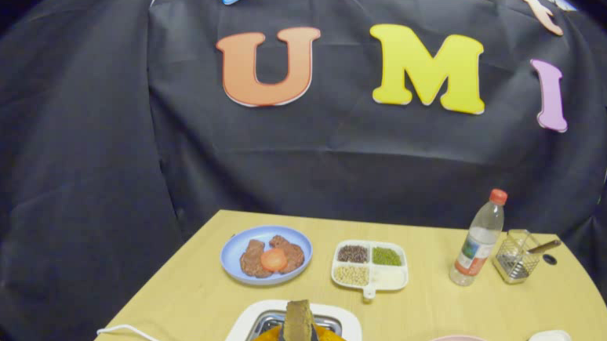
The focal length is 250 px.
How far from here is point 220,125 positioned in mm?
752

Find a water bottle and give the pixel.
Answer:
(477, 242)

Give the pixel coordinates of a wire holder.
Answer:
[516, 257]

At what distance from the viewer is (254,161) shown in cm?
77.9

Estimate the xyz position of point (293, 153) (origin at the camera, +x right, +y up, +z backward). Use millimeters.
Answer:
(-29, 61, -766)

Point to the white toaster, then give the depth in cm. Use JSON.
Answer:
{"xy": [347, 321], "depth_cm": 18.7}

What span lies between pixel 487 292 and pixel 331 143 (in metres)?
0.615

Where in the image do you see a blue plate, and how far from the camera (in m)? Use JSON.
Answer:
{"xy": [238, 242], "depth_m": 0.562}

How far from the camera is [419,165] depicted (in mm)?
719

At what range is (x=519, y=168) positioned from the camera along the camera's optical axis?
0.638 meters

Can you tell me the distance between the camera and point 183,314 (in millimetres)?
343

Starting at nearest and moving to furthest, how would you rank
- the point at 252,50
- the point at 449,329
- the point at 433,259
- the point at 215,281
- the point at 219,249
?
the point at 449,329 < the point at 215,281 < the point at 433,259 < the point at 219,249 < the point at 252,50

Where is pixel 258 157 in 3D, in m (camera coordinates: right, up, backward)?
(-0.138, 0.047, -0.776)

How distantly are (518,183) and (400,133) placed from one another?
0.497 meters

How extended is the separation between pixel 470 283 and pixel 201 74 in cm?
96.2

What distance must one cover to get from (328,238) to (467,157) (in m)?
0.530

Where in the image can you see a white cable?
(151, 339)

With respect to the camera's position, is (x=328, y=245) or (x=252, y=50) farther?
(x=252, y=50)

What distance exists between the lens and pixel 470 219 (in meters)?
0.724

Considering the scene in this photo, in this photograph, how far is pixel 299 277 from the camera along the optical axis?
0.460 metres

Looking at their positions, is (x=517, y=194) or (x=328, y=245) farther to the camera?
(x=517, y=194)

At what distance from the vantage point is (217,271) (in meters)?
0.482
